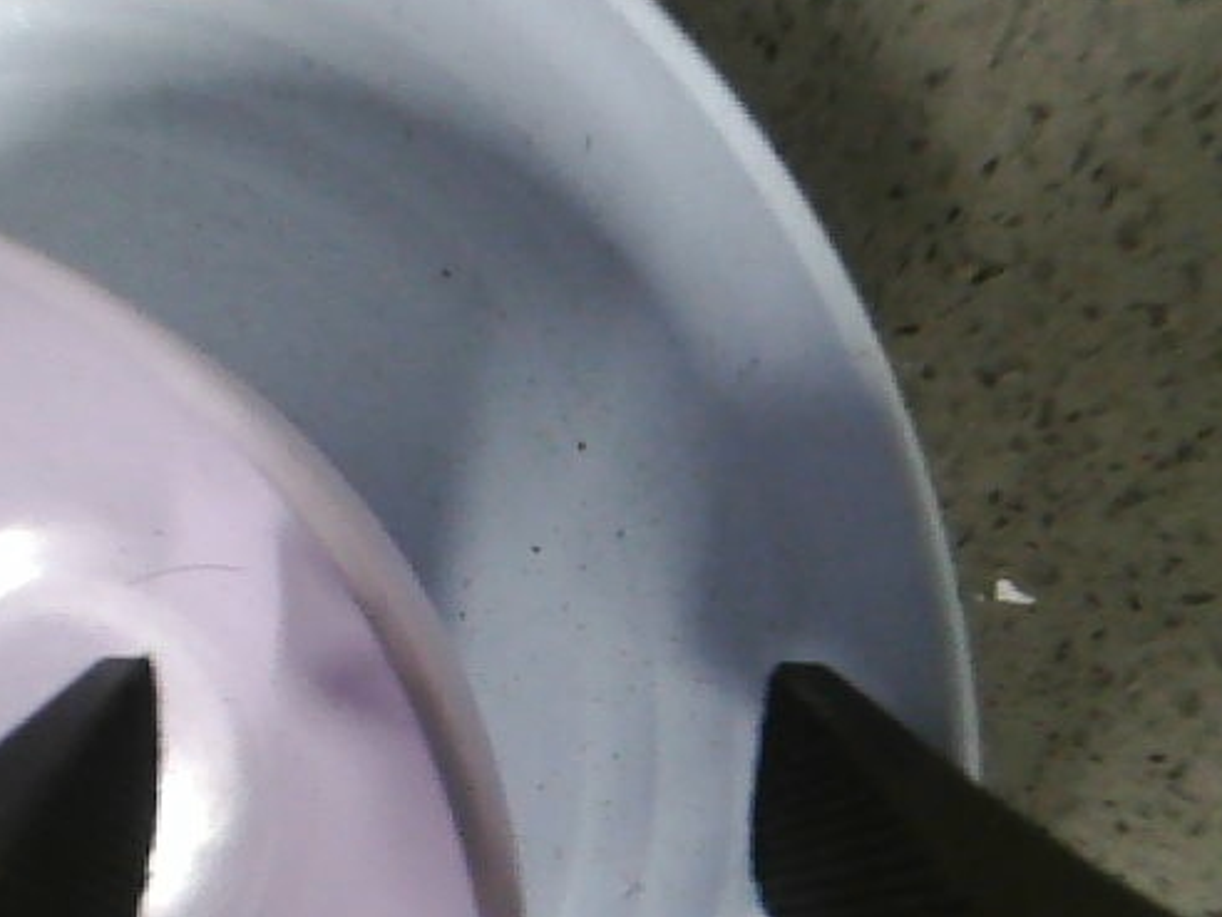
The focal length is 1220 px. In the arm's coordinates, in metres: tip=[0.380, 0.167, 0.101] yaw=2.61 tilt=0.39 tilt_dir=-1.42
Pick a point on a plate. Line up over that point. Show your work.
Plate: at (376, 135)
Spot straight below the gripper: (514, 686)
Gap right in the picture: about -0.019 m
Gap up in the picture: about 0.064 m
Picture right, in the arm's axes = (cos(yaw), sin(yaw)) = (cos(2.61), sin(2.61)) = (-0.862, 0.507)
Picture up, in the arm's axes = (-sin(yaw), cos(yaw)) = (-0.507, -0.862)
Move = gap right * picture right + gap up * picture up = -0.019 * (-0.862, 0.507) + 0.064 * (-0.507, -0.862) = (-0.016, -0.065) m
Target = tip + move = (0.380, 0.167) + (-0.016, -0.065) = (0.364, 0.102) m
Length of the move = sqrt((-0.016)^2 + (-0.065)^2) = 0.067 m
Already lined up (within 0.02 m)? 0.067 >= 0.02, so no
